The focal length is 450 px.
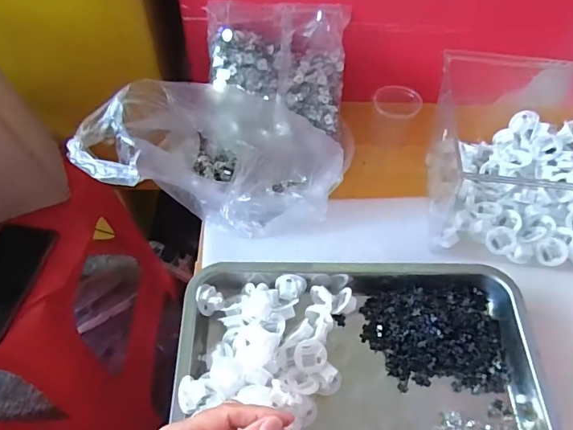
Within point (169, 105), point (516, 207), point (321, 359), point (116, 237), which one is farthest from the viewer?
point (116, 237)

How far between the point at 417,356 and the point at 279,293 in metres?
0.168

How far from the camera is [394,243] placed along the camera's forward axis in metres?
0.587

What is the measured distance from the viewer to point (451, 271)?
519 millimetres

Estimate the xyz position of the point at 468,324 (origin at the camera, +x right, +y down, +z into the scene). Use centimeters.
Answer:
(20.2, 12.2, 48.4)

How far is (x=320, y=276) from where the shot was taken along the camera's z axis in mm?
528

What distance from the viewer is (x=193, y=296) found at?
0.486 meters

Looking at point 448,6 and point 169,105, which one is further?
point 448,6

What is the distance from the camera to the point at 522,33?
0.727 meters

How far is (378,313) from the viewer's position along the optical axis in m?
0.504

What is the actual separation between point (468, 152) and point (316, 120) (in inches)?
8.26

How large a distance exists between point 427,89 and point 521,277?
0.356 meters

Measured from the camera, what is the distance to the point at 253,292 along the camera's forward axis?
0.498 metres

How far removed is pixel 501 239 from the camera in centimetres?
56.2

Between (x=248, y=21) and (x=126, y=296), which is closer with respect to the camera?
(x=248, y=21)

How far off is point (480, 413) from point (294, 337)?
209 mm

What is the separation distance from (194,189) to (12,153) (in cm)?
25.5

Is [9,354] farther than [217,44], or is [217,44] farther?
[217,44]

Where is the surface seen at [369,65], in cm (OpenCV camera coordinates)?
(13.4, -23.6, 75.4)

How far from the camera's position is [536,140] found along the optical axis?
592mm

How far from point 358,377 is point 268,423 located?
207 millimetres

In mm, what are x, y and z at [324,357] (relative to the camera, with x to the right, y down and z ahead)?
(41, 153, 463)

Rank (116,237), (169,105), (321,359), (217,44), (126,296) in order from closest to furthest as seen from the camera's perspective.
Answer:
(321,359)
(169,105)
(217,44)
(116,237)
(126,296)
